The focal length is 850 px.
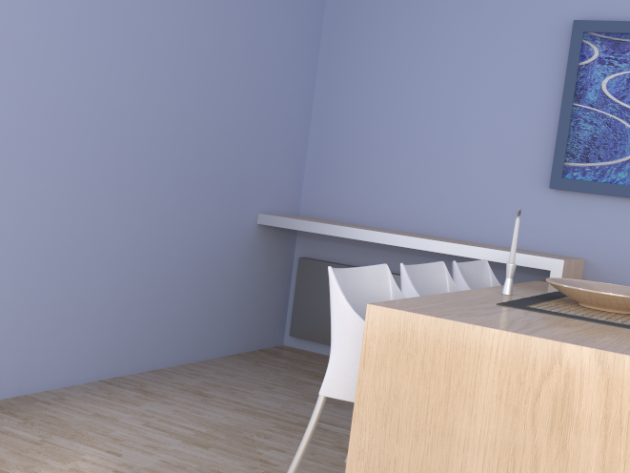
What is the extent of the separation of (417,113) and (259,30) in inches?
40.6

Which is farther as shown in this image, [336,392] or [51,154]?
[51,154]

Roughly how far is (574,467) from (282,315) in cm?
331

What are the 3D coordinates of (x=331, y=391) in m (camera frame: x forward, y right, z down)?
(2.78, 0.05, 0.51)

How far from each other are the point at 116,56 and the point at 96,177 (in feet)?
1.81

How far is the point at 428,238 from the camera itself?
4.51 meters

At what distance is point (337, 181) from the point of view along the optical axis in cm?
527

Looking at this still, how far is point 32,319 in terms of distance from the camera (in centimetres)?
367

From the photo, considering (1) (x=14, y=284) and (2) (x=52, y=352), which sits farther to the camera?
(2) (x=52, y=352)

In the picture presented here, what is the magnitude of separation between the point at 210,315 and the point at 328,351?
0.91m

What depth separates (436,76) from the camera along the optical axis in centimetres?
494

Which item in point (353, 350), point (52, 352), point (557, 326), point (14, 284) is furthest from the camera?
point (52, 352)

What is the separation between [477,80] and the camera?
481 cm

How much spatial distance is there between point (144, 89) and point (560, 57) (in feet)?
7.29

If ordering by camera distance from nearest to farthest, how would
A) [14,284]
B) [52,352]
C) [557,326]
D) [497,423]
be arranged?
[497,423] → [557,326] → [14,284] → [52,352]

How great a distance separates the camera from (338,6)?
5278 millimetres

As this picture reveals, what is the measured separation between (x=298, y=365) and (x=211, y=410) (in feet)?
3.89

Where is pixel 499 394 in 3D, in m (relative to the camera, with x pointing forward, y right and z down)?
(2.33, 0.52, 0.44)

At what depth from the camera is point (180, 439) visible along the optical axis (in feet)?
10.9

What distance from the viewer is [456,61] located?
4881 mm

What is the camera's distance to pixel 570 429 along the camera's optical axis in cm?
223

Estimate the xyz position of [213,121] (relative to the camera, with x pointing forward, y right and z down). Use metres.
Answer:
(4.54, -0.53, -0.61)
